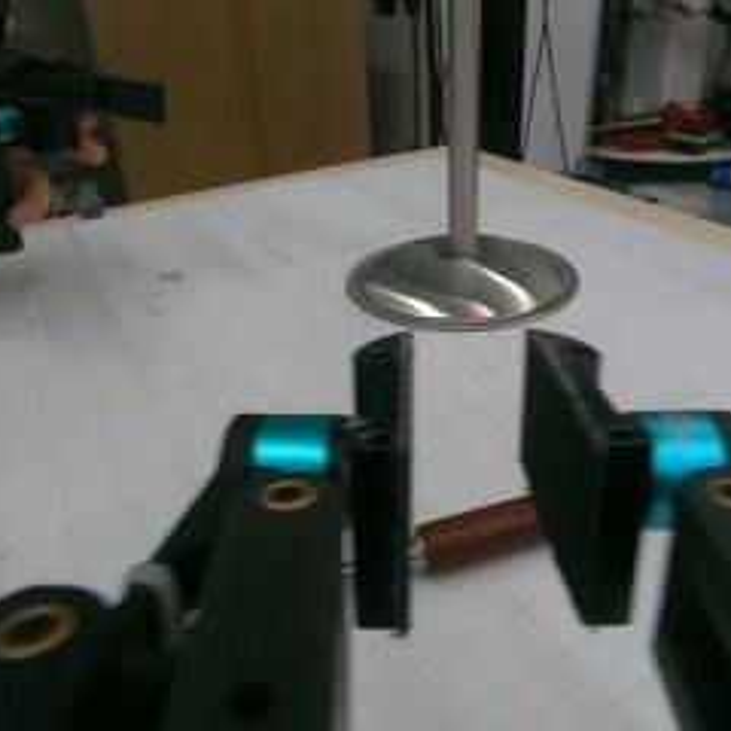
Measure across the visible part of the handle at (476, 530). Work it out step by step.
Real size ≈ 1.5 cm
Edges: (471, 513), (485, 559)
Size in pixels = √((485 − 471)² + (559 − 513)²) = 48 px
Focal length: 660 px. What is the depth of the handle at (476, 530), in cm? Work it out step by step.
Distance = focal length × real size ÷ size in pixels = 660 × 1.5 ÷ 48 = 20.6 cm
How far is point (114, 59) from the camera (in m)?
1.65
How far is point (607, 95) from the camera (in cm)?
300.7
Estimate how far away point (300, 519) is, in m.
0.06
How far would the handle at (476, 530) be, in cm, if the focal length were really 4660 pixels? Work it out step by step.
Distance = focal length × real size ÷ size in pixels = 4660 × 1.5 ÷ 48 = 145.6 cm
